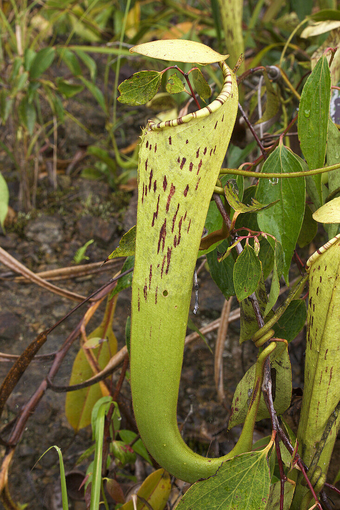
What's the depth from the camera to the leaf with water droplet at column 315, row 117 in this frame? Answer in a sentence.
It's 25.9 cm away.
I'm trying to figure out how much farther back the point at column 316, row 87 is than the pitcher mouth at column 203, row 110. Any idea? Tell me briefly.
Approximately 6.3 cm.
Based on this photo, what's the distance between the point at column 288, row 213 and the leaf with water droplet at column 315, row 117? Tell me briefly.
Around 5.4 cm, point to point.
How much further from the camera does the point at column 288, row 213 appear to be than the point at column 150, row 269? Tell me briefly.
Just about 5.1 cm.
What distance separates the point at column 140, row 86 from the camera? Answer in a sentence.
Its depth is about 23.3 cm.
